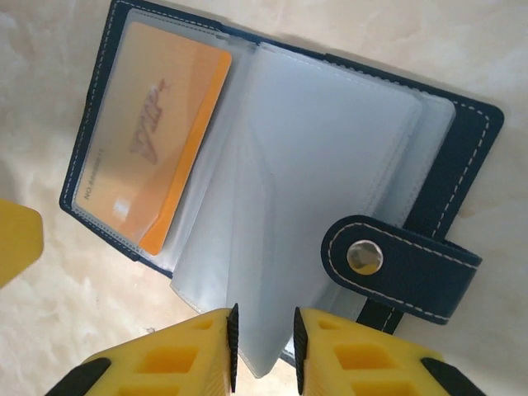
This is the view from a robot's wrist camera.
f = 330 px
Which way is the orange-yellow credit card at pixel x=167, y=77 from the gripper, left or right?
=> left
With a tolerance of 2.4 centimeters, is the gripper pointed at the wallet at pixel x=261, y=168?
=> no
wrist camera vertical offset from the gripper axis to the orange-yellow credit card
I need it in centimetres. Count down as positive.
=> -6.1
